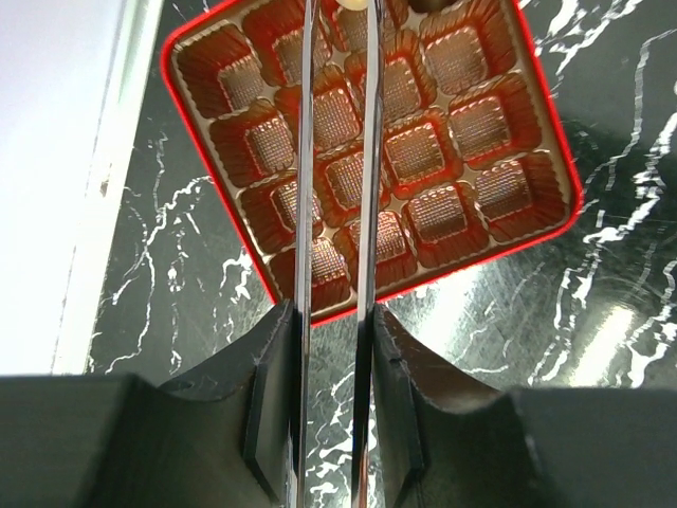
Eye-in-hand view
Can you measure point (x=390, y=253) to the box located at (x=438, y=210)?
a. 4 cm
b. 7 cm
a
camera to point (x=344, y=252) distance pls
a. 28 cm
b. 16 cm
a
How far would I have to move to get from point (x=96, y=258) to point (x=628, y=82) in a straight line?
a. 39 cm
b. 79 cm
a
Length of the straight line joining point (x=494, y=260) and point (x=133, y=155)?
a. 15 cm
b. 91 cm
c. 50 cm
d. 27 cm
d
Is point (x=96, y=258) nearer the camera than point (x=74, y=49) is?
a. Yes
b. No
b
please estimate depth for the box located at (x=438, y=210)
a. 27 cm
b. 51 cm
a
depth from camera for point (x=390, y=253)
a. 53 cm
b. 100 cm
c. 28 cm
c
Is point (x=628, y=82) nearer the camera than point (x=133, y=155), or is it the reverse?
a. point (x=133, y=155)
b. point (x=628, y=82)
b
